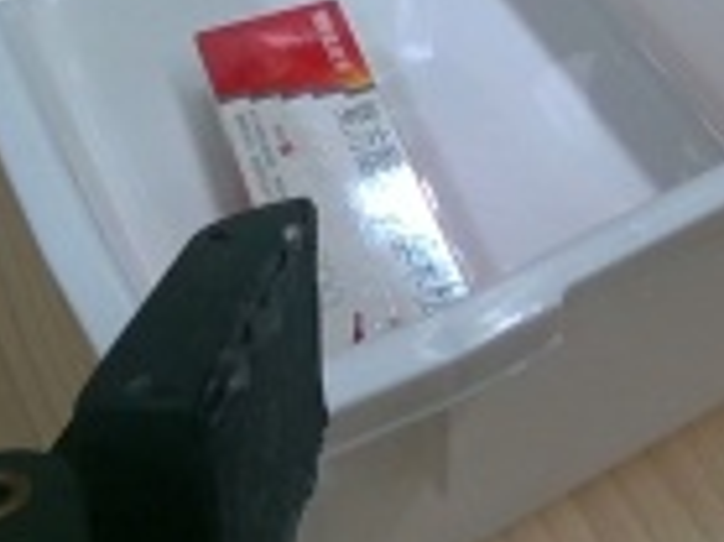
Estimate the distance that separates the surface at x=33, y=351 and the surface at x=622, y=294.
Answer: 17.5 cm
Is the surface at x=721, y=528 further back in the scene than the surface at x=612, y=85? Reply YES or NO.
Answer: NO
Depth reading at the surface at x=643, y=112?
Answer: 31.3 cm
